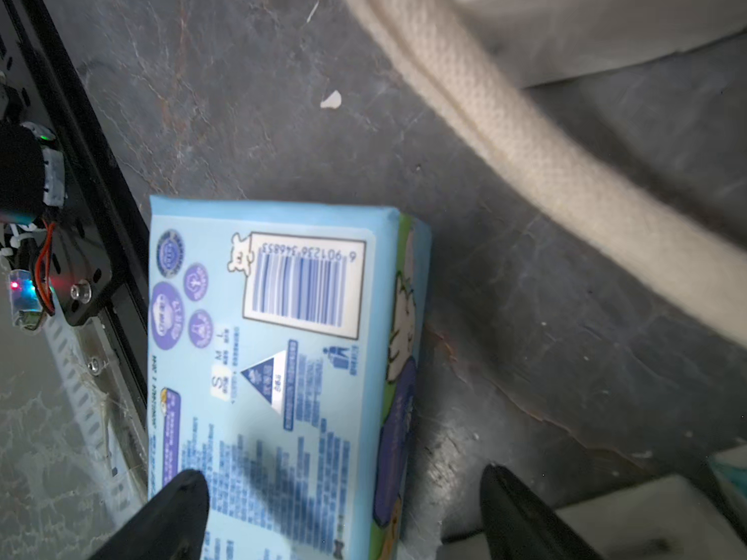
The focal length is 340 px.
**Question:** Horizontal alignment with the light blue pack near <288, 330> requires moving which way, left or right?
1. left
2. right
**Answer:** 1. left

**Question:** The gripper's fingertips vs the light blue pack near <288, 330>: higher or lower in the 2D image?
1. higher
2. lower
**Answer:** 2. lower

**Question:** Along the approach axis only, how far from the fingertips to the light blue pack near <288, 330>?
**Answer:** 1.9 centimetres.

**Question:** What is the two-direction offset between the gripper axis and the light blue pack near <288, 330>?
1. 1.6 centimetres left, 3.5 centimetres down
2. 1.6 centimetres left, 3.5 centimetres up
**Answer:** 2. 1.6 centimetres left, 3.5 centimetres up

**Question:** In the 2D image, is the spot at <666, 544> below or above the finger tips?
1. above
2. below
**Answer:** 2. below

